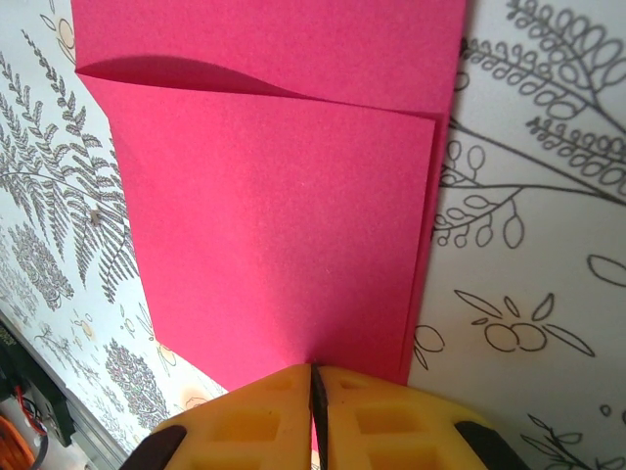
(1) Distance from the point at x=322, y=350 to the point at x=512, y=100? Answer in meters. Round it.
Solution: 0.06 meters.
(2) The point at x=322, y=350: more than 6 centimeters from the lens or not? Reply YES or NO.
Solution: YES.
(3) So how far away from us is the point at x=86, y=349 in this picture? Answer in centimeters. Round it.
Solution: 21 centimeters.
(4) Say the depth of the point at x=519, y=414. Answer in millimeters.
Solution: 63 millimeters.
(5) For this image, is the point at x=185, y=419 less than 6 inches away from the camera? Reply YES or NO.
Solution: YES.
